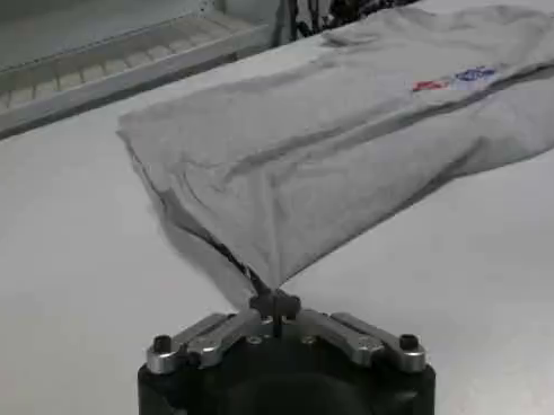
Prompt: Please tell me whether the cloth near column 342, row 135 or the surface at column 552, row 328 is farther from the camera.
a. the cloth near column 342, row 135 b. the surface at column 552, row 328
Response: a.

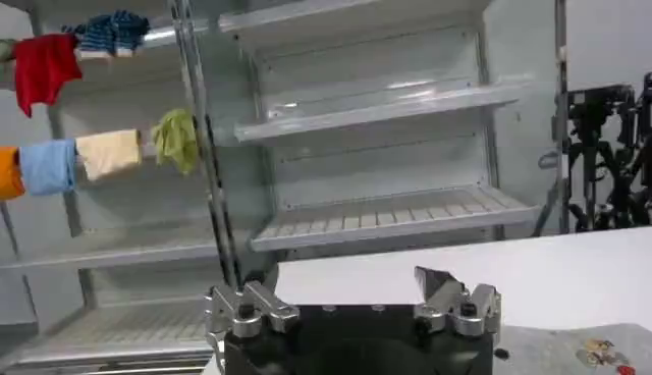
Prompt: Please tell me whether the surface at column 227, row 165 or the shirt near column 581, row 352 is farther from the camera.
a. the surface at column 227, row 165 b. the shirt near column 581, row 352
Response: a.

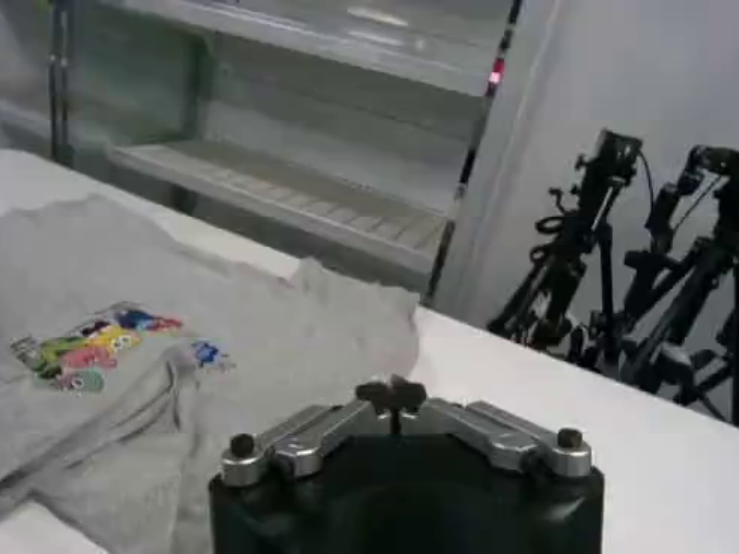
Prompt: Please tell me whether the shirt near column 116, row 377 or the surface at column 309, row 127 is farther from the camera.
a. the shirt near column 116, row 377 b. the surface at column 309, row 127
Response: b.

